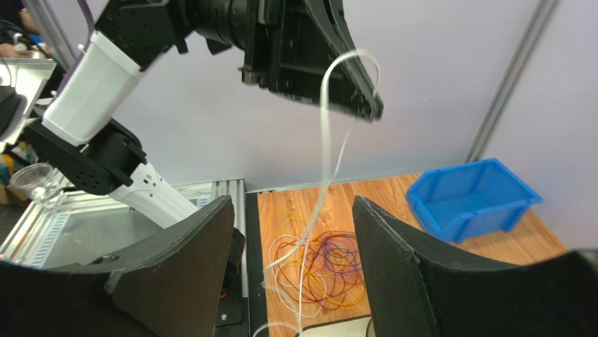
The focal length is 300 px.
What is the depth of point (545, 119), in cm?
71.9
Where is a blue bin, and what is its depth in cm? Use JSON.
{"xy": [470, 199], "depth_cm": 81.4}
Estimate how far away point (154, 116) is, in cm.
72.5
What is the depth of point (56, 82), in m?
0.59
